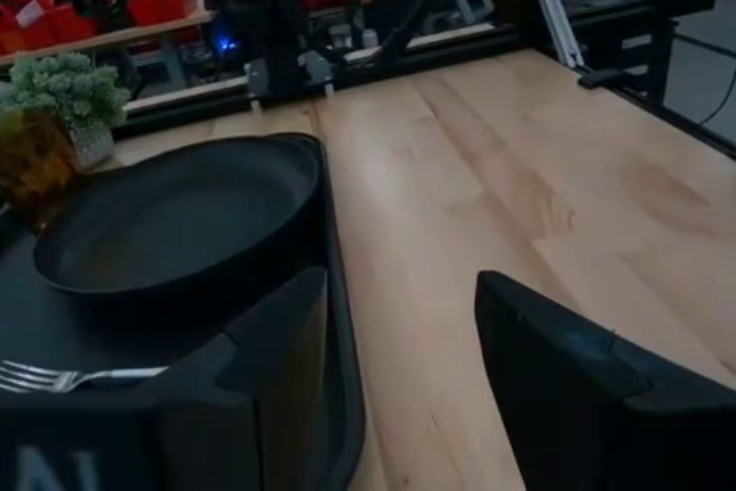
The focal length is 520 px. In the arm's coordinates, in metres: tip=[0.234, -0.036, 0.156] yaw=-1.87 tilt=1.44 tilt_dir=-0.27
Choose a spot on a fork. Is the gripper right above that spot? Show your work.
Fork: at (18, 378)
Where the gripper would land: below the image
Offset right in the image: about -0.291 m
Offset up in the image: about 0.178 m
Image right, in the arm's axes = (cos(yaw), sin(yaw)) = (cos(-1.87), sin(-1.87)) = (-0.295, -0.956)
Image up, in the arm's axes = (-sin(yaw), cos(yaw)) = (0.956, -0.295)
Move = offset right * image right + offset up * image up = -0.291 * (-0.295, -0.956) + 0.178 * (0.956, -0.295) = (0.256, 0.226) m
Goal = tip + move = (0.234, -0.036) + (0.256, 0.226) = (0.490, 0.190) m
Length of the move = sqrt(0.256^2 + 0.226^2) = 0.341 m
Lined up (within 0.02 m)? 0.341 >= 0.02, so no
